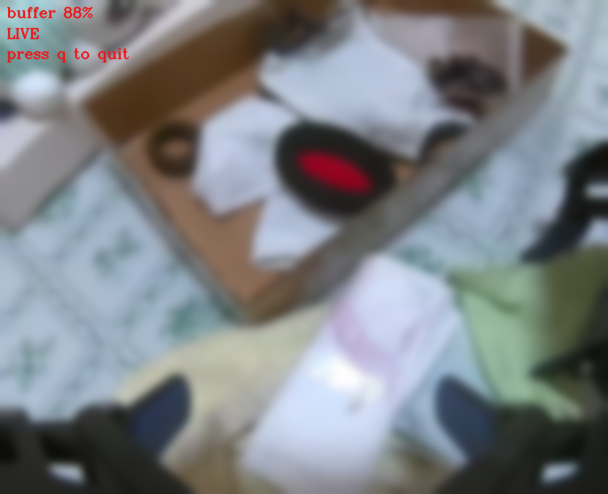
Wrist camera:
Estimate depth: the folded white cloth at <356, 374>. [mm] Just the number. 185
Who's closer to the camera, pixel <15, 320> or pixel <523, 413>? pixel <523, 413>
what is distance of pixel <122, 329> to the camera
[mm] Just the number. 266
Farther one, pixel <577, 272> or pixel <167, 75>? pixel <167, 75>
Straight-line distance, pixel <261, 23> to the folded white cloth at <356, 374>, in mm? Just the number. 302
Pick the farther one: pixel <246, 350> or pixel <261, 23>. pixel <261, 23>
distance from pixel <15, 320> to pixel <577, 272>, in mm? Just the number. 394
